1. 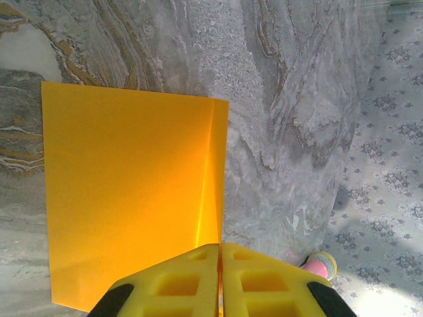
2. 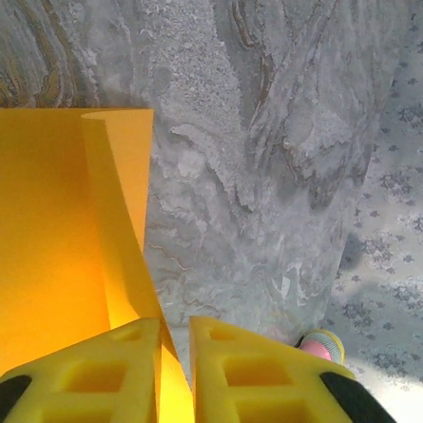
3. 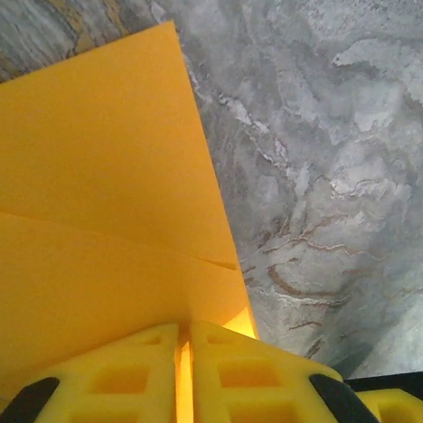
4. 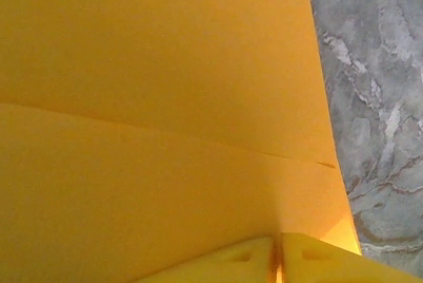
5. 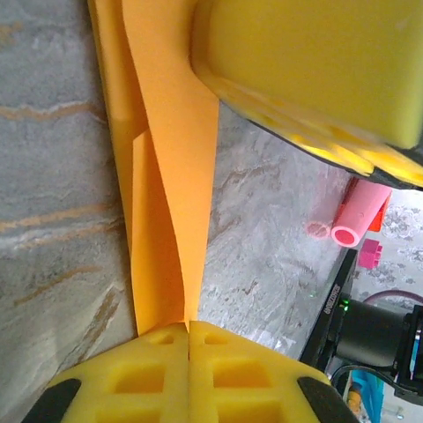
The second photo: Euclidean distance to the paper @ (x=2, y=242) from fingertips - 0.064 metres.
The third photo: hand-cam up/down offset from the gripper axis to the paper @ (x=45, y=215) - 0.042 metres up.
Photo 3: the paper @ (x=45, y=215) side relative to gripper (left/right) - Left.
